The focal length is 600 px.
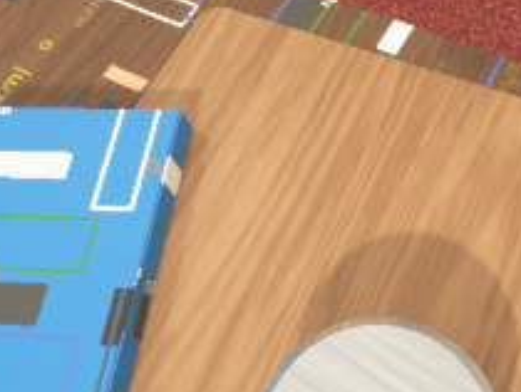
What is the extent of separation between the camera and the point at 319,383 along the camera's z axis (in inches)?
7.94

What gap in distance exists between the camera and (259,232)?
27.3 centimetres

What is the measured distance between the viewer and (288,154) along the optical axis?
0.287 meters

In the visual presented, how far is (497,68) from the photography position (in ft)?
0.917

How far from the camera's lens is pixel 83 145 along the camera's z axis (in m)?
0.300

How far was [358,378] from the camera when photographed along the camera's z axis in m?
0.199

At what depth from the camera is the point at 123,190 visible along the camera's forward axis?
0.928 feet

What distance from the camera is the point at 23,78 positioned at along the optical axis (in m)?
0.352
